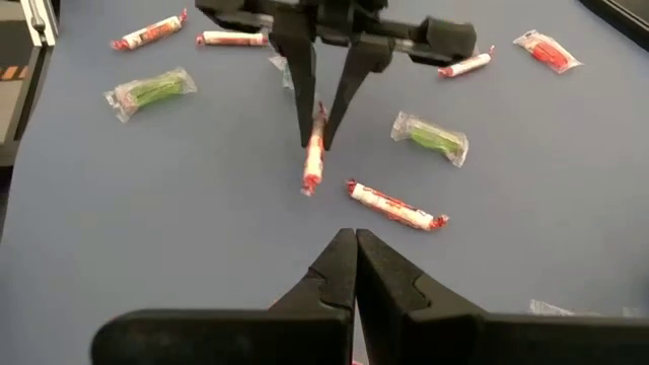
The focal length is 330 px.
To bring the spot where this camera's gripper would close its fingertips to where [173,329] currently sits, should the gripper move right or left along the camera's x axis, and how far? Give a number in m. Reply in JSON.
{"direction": "left", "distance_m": 0.027}

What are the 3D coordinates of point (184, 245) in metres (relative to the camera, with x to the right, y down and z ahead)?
(-0.097, 0.042, 0.223)

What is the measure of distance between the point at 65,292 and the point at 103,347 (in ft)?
0.712

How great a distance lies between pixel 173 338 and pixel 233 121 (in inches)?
10.82

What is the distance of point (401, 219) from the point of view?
0.248 metres

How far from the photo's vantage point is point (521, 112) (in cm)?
34.2

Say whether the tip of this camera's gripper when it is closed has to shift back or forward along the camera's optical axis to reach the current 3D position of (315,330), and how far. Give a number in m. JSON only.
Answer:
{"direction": "back", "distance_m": 0.074}

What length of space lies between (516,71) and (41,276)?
0.478 m

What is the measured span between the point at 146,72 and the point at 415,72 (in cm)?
27.6

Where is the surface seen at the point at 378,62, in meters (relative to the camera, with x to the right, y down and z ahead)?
(0.034, -0.081, 0.217)

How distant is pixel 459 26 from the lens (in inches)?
8.04

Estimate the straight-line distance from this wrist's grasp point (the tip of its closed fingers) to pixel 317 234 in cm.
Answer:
13.0

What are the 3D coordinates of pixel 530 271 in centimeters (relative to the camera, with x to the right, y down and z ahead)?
(14.8, 6.3, 23.8)

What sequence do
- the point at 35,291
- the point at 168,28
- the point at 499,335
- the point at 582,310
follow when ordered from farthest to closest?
the point at 168,28 > the point at 582,310 > the point at 35,291 > the point at 499,335

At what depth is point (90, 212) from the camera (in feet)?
0.752

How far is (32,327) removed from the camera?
0.611ft

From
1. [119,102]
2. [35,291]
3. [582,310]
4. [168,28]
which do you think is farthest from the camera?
[168,28]

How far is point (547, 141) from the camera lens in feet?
1.047

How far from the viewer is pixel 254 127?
290 millimetres

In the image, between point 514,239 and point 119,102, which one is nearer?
point 514,239

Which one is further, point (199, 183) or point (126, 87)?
point (126, 87)

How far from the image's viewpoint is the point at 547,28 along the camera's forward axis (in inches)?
17.66

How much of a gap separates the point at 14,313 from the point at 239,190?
0.148m

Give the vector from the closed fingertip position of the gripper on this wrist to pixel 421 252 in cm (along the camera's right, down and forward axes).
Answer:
(5.7, 3.1, 12.8)

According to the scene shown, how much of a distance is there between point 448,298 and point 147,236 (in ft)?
0.714

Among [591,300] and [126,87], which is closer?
[591,300]

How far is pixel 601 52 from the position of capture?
1.401 feet
